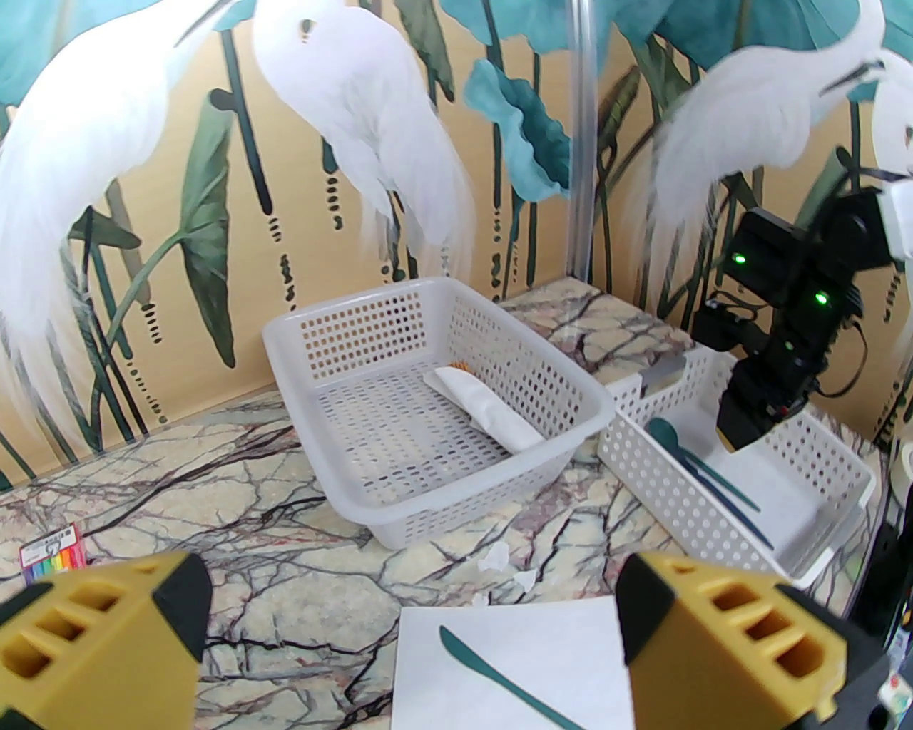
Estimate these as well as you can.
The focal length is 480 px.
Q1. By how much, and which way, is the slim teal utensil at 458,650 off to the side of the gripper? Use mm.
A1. Right: 44 mm.

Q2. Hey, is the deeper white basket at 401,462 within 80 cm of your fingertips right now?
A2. Yes.

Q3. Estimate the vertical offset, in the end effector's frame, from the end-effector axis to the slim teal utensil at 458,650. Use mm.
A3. Down: 266 mm.

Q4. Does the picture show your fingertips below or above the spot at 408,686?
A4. Above.

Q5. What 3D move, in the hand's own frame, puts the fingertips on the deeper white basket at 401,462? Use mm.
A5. Right: 5 mm, down: 246 mm and forward: 325 mm.

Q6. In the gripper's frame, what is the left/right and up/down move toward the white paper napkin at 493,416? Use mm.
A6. Right: 103 mm and down: 205 mm.

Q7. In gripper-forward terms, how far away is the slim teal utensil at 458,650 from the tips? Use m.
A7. About 0.109 m.

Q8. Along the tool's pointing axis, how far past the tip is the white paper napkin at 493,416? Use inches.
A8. About 13.6 in.

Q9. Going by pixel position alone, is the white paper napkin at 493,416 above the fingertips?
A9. Yes.

